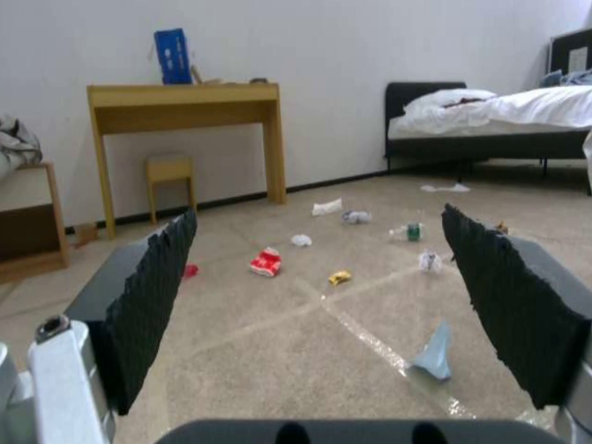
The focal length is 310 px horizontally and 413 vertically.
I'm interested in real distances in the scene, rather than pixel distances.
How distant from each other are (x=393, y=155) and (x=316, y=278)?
2.719m

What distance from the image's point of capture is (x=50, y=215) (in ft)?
5.674

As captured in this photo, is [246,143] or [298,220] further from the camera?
[246,143]

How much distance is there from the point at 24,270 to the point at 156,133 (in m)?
1.275

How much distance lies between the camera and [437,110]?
3097mm

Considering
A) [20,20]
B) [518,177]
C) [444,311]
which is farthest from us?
[518,177]

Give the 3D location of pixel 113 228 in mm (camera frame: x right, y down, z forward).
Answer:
(-1310, 34, 2177)

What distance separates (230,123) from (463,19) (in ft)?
11.118

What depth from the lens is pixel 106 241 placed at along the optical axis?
83.54 inches

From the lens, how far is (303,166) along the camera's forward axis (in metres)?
3.229

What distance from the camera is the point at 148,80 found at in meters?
2.529

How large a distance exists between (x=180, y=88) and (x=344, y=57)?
6.084 ft

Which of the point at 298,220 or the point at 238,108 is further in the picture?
the point at 238,108

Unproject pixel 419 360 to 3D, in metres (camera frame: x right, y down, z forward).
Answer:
(0.295, 0.249, 0.725)

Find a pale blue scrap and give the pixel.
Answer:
(436, 358)

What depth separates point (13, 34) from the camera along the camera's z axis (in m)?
2.125

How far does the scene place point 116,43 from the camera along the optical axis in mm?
2396

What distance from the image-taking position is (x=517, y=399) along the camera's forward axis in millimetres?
633
